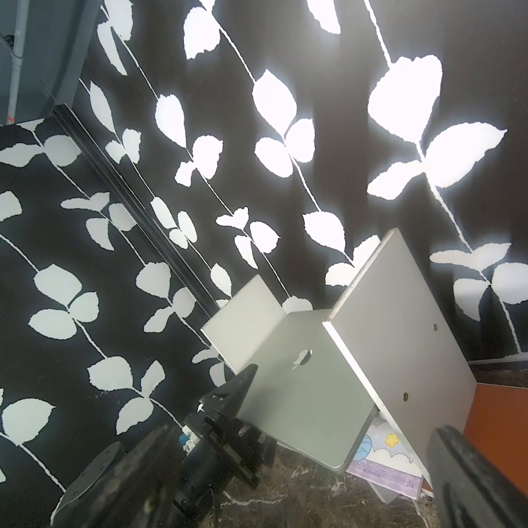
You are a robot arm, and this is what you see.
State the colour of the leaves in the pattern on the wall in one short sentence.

The leaves are white.

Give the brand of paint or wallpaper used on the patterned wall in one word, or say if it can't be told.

Unknown

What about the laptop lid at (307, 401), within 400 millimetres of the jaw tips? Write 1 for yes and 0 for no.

1

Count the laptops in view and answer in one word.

One

